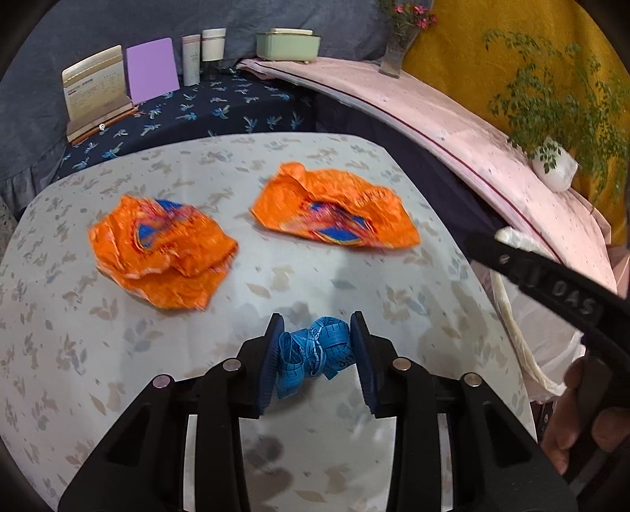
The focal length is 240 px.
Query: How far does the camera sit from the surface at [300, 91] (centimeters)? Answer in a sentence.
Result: The distance from the camera to the surface at [300, 91] is 57.2 centimeters.
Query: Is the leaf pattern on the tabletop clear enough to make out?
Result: Yes, the image is sharp enough to see the leaf pattern clearly.
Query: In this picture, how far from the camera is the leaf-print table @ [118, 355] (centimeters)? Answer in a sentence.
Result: Judging by eye, the leaf-print table @ [118, 355] is 12.2 centimeters from the camera.
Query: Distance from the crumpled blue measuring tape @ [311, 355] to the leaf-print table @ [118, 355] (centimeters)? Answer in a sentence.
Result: The real-world distance between the leaf-print table @ [118, 355] and the crumpled blue measuring tape @ [311, 355] is approximately 14.6 centimeters.
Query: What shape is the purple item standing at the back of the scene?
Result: Roughly rectangular and flat
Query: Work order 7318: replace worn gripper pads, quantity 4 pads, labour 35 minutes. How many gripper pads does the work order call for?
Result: The work order calls for 4 pads.
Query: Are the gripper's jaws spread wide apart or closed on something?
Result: Closed on something
